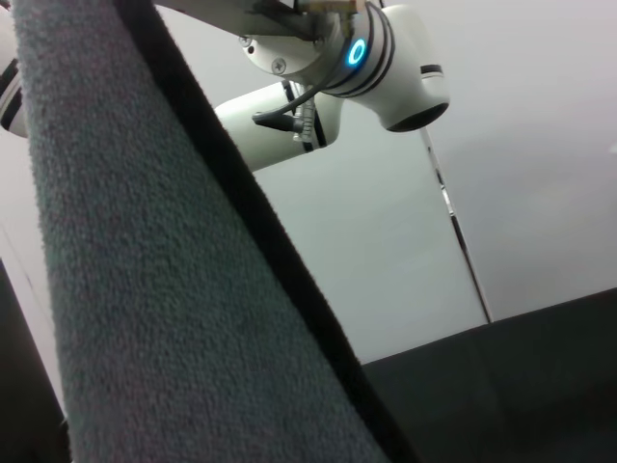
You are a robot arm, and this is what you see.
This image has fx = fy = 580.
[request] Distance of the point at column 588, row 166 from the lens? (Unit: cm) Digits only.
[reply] 67.2
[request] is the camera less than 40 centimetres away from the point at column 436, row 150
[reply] No.
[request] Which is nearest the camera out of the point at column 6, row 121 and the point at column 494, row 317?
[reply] point at column 6, row 121
